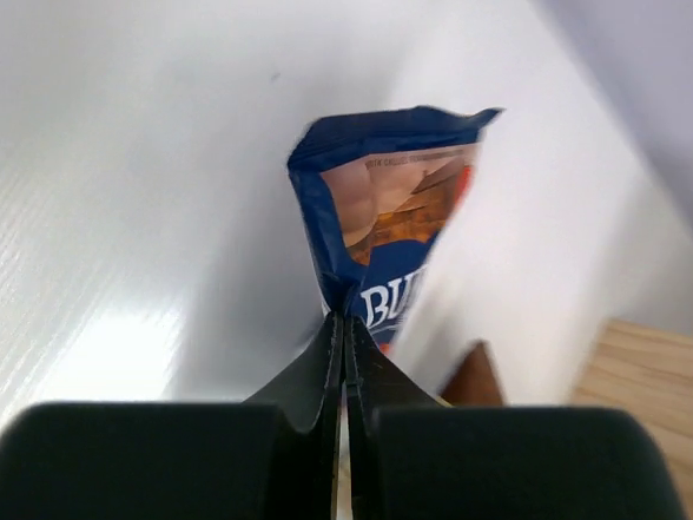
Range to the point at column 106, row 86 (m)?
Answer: 0.228 metres.
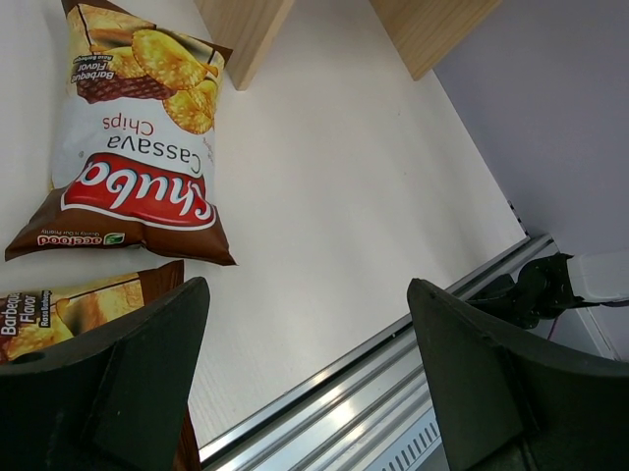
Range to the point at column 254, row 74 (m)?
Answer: 0.481 metres.
